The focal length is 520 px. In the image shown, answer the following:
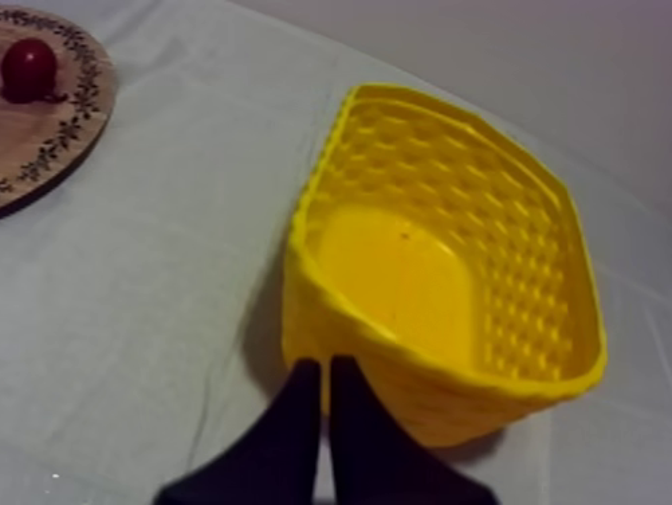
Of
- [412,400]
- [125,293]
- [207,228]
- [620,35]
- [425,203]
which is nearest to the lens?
[412,400]

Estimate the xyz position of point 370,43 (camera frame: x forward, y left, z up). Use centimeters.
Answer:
(59.5, -4.1, 25.2)

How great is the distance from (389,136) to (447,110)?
0.151 feet

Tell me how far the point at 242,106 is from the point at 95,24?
0.197 m

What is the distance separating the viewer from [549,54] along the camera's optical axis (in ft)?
1.854

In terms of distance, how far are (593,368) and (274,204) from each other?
246mm

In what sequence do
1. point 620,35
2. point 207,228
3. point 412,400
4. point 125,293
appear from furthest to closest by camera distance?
point 620,35
point 207,228
point 125,293
point 412,400

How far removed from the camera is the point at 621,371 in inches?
15.88

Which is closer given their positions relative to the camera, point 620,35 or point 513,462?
point 513,462

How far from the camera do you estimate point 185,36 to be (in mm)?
502

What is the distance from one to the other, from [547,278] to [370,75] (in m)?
0.342

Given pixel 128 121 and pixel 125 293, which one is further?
pixel 128 121

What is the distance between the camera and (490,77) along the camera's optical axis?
0.598m

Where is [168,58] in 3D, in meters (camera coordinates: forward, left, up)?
(0.463, 0.163, 0.188)

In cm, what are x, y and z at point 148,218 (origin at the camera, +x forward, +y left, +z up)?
(33.1, 12.5, 2.3)

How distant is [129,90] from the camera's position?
41.1 centimetres

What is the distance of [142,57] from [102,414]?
351 millimetres

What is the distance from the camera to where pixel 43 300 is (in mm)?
264

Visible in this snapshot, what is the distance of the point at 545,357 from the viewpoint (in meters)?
0.293

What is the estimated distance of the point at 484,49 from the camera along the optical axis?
1.890 feet

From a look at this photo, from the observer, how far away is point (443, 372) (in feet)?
0.676

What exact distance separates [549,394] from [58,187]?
323 mm

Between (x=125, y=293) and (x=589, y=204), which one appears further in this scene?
(x=589, y=204)
